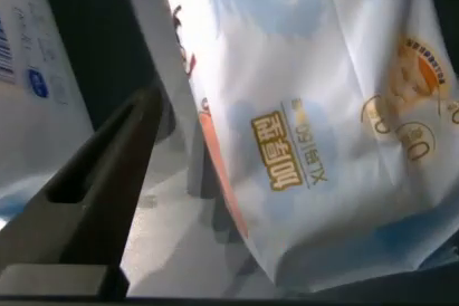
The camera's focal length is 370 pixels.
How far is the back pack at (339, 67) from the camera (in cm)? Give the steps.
True span ≈ 6.3 cm
Opposite edges: (199, 115), (441, 33)
Span in pixels = √((441 - 199)² + (115 - 33)²) = 256 px
Depth = focal length · true span / span in pixels = 370 · 6.3 / 256 = 9.1 cm
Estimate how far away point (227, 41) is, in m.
0.085
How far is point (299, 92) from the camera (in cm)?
8.5
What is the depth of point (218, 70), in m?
0.086
